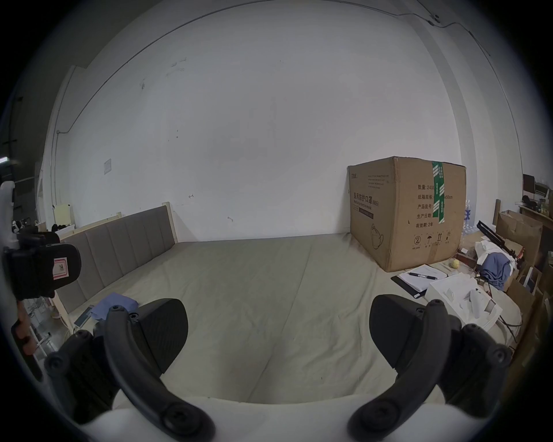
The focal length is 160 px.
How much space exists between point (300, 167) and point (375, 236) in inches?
27.13

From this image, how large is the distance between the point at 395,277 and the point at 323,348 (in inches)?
17.53

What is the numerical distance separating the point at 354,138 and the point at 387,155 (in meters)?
0.293

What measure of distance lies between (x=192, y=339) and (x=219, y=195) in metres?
1.045

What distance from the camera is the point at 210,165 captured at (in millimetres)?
1179

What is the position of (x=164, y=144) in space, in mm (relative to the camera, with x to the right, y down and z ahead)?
(-1011, -703, 1160)

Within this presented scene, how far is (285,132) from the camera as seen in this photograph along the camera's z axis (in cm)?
107.2

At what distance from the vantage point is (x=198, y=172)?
1.201m

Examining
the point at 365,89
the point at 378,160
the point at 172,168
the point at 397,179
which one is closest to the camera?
the point at 397,179

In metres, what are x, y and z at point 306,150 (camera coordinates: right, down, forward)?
(0.214, -0.507, 1.090)

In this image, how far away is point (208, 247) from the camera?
113.3 centimetres

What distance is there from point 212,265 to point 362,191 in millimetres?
963

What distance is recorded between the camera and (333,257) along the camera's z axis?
81.8 centimetres

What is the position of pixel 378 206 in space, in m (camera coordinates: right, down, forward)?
(0.490, -0.070, 0.688)

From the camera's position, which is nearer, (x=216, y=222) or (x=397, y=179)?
(x=397, y=179)

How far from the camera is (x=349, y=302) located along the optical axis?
48.1cm

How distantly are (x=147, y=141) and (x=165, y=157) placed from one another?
350mm

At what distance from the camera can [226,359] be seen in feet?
1.014

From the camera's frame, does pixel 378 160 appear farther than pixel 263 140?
No

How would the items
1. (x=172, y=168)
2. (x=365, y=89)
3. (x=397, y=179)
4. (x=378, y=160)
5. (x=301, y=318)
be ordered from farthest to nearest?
(x=172, y=168)
(x=365, y=89)
(x=378, y=160)
(x=397, y=179)
(x=301, y=318)

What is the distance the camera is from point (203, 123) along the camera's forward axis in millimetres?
1095

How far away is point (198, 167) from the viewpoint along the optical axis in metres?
1.189

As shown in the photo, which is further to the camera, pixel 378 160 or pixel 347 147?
pixel 347 147
